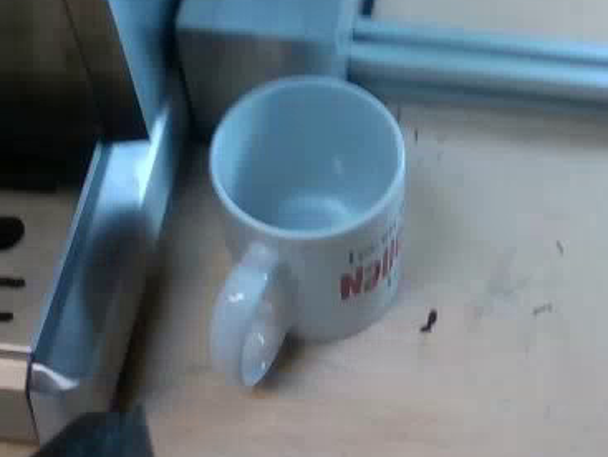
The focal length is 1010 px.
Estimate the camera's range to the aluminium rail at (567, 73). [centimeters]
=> Roughly 51.9 cm from the viewpoint.
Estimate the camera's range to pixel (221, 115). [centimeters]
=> Roughly 52.6 cm from the viewpoint.
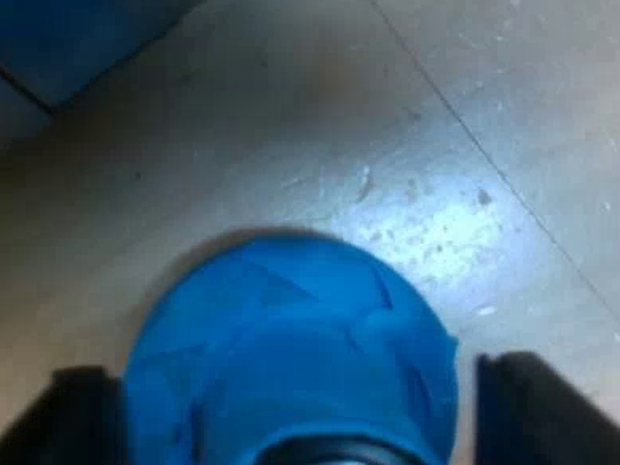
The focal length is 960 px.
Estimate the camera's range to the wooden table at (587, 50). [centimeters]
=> Roughly 15.7 cm from the viewpoint.
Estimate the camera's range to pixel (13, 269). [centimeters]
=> Roughly 15.0 cm from the viewpoint.
